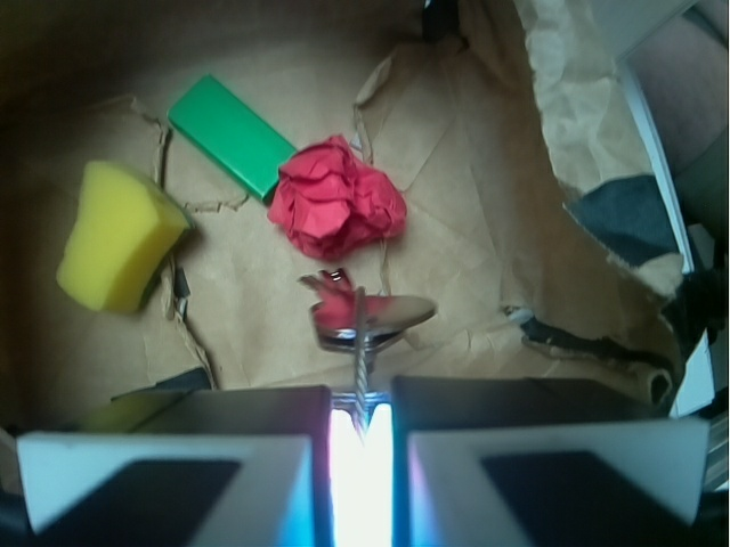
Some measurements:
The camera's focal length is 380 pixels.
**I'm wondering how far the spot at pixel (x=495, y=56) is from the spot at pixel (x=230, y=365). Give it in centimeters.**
19

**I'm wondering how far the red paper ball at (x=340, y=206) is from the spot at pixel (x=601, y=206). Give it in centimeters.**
8

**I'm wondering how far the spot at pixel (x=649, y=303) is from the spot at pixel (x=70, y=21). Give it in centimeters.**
24

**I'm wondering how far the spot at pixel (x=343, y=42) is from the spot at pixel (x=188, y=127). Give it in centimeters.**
9

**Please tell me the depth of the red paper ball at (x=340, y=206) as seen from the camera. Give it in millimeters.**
141

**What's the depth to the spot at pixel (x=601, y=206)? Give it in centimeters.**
9

